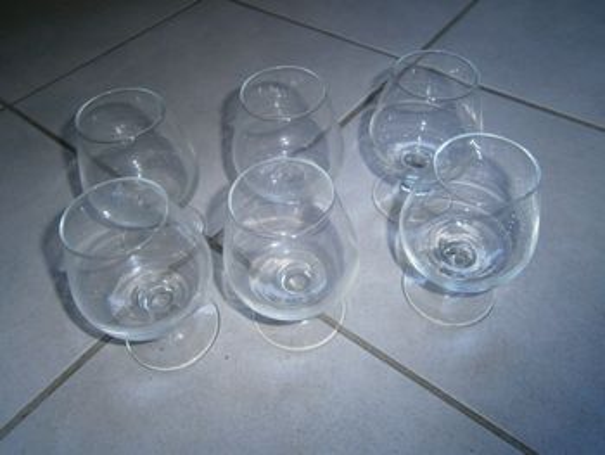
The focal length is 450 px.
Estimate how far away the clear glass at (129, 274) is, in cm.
29.2
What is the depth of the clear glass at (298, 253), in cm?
29.6
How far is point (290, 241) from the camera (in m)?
0.25
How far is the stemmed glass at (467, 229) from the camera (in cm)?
30.2
